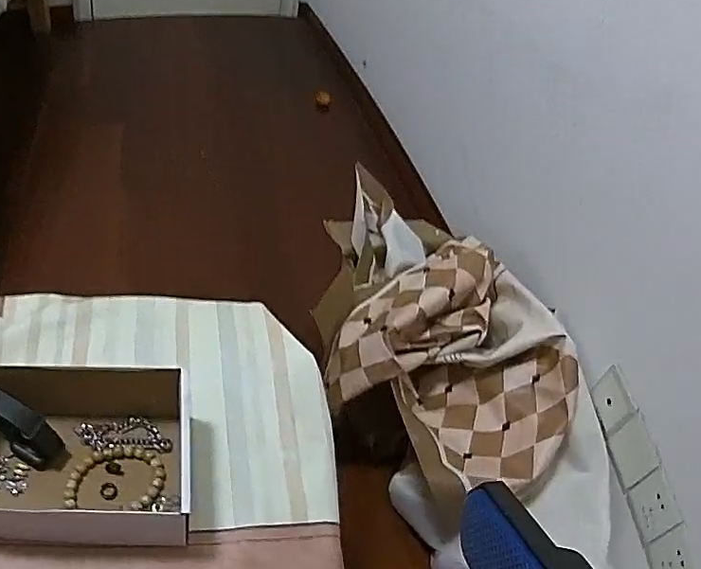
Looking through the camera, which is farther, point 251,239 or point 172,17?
point 172,17

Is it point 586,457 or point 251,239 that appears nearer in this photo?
point 586,457

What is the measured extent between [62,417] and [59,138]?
1.249 meters

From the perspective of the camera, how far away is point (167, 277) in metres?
1.163

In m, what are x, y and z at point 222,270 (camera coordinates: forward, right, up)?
(1.212, -0.269, 0.031)

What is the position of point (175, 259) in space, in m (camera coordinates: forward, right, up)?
(1.202, -0.369, 0.054)

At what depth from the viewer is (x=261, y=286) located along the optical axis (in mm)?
1208

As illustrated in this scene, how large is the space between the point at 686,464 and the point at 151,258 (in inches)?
42.03

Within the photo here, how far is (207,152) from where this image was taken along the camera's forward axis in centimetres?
149.6

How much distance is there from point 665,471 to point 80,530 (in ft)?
2.396

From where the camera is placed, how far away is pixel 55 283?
1083 mm

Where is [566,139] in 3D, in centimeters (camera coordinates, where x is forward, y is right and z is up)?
(91.0, 36.7, 23.9)

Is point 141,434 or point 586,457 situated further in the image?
point 586,457

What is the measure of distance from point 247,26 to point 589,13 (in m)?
1.681

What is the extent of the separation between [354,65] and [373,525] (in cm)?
146.7

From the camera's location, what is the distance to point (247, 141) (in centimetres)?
156.7

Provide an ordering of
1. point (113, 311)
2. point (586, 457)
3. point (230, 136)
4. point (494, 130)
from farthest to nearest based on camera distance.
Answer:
point (230, 136) > point (494, 130) > point (586, 457) > point (113, 311)

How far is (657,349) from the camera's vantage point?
0.738m

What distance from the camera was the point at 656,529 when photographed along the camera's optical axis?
69.5 cm

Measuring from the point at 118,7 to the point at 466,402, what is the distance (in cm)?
208.5

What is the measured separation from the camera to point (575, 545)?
72.1cm

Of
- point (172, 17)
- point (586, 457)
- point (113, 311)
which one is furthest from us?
point (172, 17)

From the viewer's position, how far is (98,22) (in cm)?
203.6
